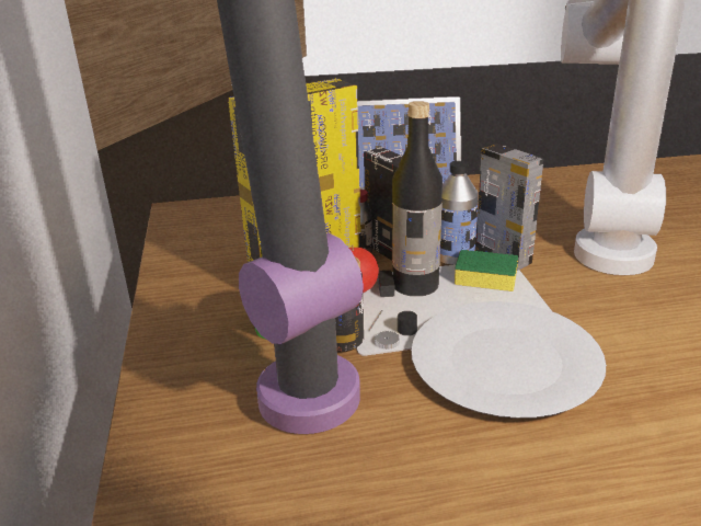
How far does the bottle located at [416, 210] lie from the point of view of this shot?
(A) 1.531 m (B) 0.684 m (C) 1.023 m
C
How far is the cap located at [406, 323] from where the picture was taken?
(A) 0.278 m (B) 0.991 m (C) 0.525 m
B
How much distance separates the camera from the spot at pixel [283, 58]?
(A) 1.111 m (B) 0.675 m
B
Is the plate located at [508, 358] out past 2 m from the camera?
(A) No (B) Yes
A
